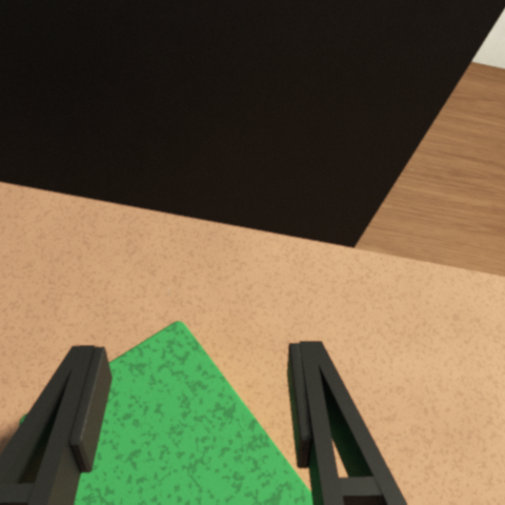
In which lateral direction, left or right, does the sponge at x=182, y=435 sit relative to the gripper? left
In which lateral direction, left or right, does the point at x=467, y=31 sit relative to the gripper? right
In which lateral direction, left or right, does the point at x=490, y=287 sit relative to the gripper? right
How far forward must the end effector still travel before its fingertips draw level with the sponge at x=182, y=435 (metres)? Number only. 0.041
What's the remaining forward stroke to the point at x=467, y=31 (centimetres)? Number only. 37.2
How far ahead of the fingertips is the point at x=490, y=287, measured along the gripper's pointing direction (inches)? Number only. 5.7
